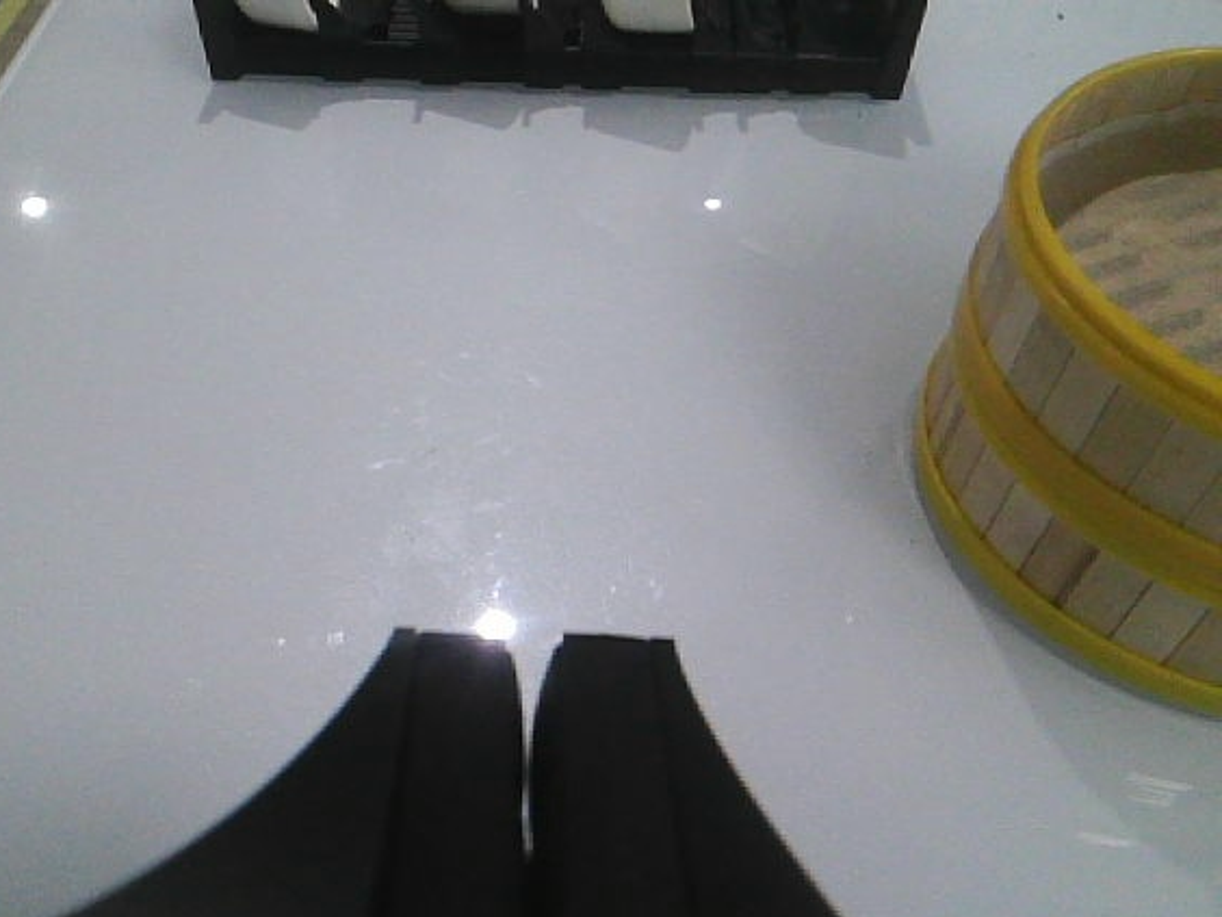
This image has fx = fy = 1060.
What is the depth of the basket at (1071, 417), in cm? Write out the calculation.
Actual size ≈ 19.2 cm
Edge pixels: (1069, 89), (1069, 647)
Size in the image = 647 - 89 = 558 px
Depth = focal length * actual size / size in the image = 1060 * 19.2 / 558 = 36.5 cm
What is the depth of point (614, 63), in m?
0.61
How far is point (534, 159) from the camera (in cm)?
58.6
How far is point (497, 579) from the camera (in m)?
0.41
